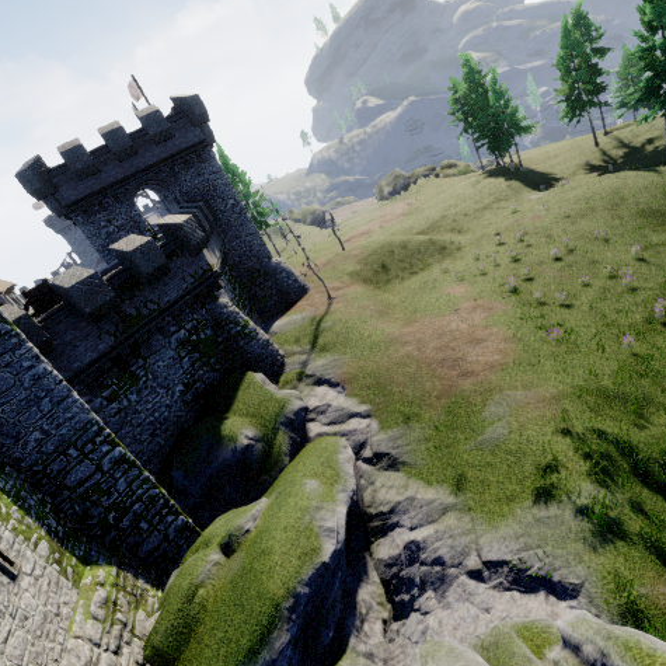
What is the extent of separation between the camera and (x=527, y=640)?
6.75m

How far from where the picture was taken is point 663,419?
1470 cm

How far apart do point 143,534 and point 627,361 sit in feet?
63.5

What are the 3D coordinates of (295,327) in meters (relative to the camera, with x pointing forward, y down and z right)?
(29.67, -0.48, -2.36)

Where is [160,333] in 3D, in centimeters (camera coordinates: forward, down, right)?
(2289, -11, -836)

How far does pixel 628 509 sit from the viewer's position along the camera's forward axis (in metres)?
11.7

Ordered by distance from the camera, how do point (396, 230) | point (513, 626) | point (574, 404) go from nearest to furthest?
point (513, 626) < point (574, 404) < point (396, 230)

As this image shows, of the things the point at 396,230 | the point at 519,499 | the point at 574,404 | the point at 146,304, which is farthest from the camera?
the point at 396,230

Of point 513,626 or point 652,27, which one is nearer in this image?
point 513,626

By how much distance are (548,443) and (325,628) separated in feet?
26.5

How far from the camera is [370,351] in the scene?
79.2 feet

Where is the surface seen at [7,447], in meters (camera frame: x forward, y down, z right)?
(14.11, 3.23, -9.32)

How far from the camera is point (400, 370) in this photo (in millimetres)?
21863

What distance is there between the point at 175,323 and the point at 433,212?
28746mm

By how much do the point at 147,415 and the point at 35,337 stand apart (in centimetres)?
626

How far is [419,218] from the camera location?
43.7m

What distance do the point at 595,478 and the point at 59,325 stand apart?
2031cm

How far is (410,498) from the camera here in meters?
16.6

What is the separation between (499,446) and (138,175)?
27232 mm

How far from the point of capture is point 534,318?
21.3 m

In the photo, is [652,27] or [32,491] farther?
[652,27]

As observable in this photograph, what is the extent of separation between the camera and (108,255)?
30617 millimetres

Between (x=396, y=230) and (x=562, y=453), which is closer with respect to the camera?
(x=562, y=453)
